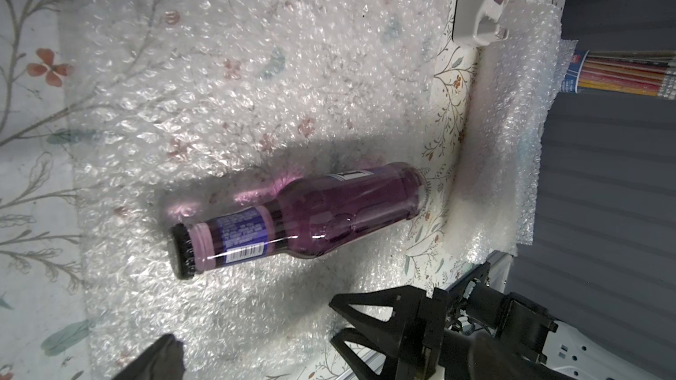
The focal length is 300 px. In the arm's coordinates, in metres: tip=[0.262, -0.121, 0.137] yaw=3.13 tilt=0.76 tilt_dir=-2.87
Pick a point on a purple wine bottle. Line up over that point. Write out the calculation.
Purple wine bottle: pixel (303, 213)
Going straight down, the gripper lands at: (212, 245)
Gap right in the picture ~ 0.056 m
Gap up in the picture ~ 0.004 m
Picture right, in the arm's axes = (cos(yaw), sin(yaw)) = (cos(3.13), sin(3.13)) = (-1.000, 0.012)
Picture up, in the arm's axes = (-sin(yaw), cos(yaw)) = (-0.012, -1.000)
Move = gap right * picture right + gap up * picture up = 0.056 * (-1.000, 0.012) + 0.004 * (-0.012, -1.000) = (-0.056, -0.003) m
Goal = tip + move = (0.262, -0.121) + (-0.056, -0.003) = (0.206, -0.124) m
Distance to move = sqrt((-0.056)**2 + (-0.003)**2) = 0.056 m
Already lined up (within 0.02 m)? 0.056 >= 0.02, so no
